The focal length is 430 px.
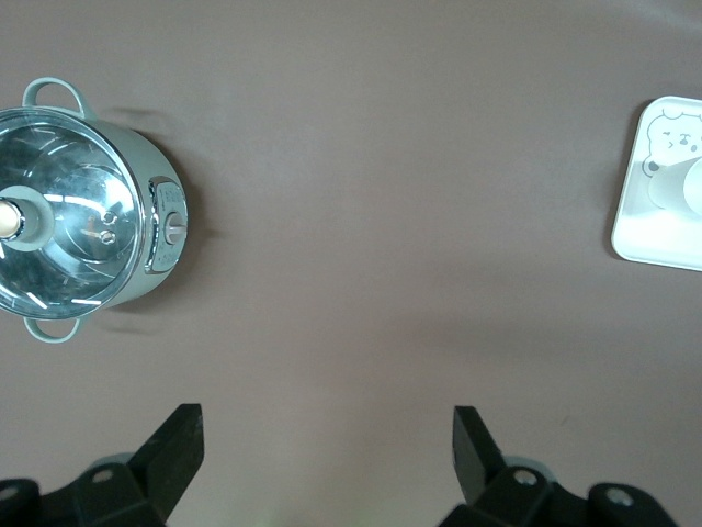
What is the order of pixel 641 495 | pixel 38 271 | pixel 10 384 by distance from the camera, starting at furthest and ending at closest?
1. pixel 10 384
2. pixel 38 271
3. pixel 641 495

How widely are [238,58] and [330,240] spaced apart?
10.88 inches

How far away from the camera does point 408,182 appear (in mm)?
591

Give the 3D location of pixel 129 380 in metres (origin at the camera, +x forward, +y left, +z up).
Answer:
(0.647, 0.344, -0.172)

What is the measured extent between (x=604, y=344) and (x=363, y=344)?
35.1cm

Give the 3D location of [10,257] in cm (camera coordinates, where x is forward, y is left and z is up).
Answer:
(50.6, 41.3, 1.3)

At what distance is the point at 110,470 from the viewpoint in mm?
110

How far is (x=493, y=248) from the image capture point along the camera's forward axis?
60.0 cm

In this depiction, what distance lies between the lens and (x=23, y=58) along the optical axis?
1.906 ft

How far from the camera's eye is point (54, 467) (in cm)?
67.1

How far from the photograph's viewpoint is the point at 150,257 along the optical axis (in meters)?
0.51

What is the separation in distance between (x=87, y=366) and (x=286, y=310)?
0.32 metres

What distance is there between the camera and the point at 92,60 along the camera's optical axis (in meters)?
0.58

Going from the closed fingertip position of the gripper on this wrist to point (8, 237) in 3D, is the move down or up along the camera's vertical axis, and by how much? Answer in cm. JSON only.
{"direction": "up", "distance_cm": 9.3}

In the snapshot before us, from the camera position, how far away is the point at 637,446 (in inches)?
24.94

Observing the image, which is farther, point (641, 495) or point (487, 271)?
point (487, 271)

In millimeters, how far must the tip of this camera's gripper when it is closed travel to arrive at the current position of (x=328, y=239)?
454

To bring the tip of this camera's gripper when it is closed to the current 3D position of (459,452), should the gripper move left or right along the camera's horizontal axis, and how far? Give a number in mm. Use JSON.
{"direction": "right", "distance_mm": 46}

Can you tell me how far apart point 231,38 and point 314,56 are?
114mm

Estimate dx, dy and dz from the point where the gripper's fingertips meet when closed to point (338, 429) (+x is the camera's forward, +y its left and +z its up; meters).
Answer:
(0.482, 0.014, -0.184)

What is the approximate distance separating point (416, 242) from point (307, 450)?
0.36 metres

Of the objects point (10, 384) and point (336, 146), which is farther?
point (10, 384)

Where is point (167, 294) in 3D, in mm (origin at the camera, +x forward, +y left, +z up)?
(625, 276, -39)

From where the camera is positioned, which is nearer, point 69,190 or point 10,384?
point 69,190

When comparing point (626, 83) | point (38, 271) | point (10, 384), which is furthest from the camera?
point (10, 384)

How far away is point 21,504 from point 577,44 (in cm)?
68.7

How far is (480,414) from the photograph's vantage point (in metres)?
0.64
